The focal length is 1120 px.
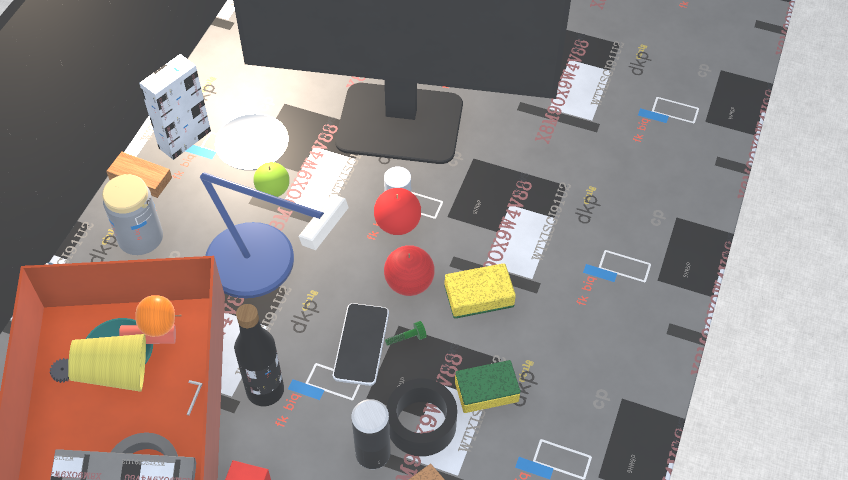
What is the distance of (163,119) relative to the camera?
1.936m

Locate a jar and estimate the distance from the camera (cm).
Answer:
[132,214], 181.0 cm

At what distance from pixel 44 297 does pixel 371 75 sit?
26.28 inches

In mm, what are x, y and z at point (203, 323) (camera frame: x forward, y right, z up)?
(1825, -360, -136)

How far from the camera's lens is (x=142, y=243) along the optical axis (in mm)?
1874

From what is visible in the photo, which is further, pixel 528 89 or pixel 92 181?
pixel 92 181

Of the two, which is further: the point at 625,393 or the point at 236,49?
the point at 236,49

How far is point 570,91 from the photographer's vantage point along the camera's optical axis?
2125 mm

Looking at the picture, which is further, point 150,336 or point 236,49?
point 236,49

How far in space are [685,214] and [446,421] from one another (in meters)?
0.600

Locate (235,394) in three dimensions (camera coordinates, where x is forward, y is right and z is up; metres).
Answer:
(1.755, -0.296, -0.242)

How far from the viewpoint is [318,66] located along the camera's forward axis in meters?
1.974

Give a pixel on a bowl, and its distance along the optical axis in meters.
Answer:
(251, 141), 2.045 meters

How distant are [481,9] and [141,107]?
973 millimetres

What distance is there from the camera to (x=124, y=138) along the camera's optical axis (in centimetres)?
243.1

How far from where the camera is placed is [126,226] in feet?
6.001

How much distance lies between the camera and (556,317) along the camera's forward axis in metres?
1.838

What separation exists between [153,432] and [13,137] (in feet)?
2.179

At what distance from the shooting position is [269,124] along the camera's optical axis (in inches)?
80.71
